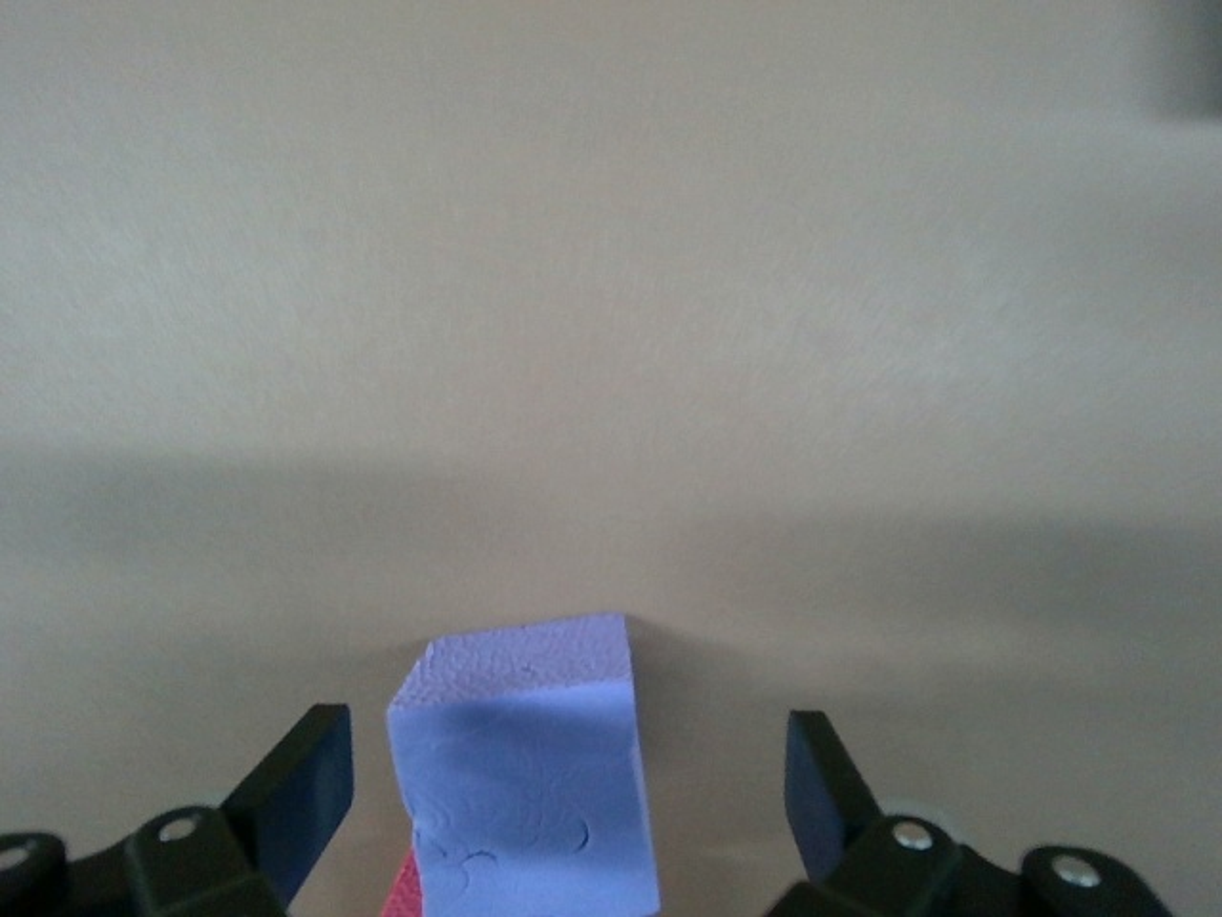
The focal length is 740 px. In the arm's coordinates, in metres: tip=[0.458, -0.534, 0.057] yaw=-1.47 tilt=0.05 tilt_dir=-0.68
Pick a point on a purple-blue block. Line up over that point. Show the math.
Purple-blue block: pixel (516, 746)
Spot straight below the gripper: (570, 740)
Error right in the image ~ -0.012 m
Error up in the image ~ -0.001 m
Image right, in the arm's axes = (cos(yaw), sin(yaw)) = (cos(-1.47), sin(-1.47)) = (0.101, -0.995)
Image up, in the arm's axes = (-sin(yaw), cos(yaw)) = (0.995, 0.101)
Move = error right * image right + error up * image up = -0.012 * (0.101, -0.995) + (-0.001) * (0.995, 0.101) = (-0.002, 0.012) m
Target = tip + move = (0.458, -0.534) + (-0.002, 0.012) = (0.456, -0.522) m
Length of the move = sqrt((-0.002)**2 + 0.012**2) = 0.012 m
Lined up to begin with (within 0.02 m)? 0.012 < 0.02, so yes
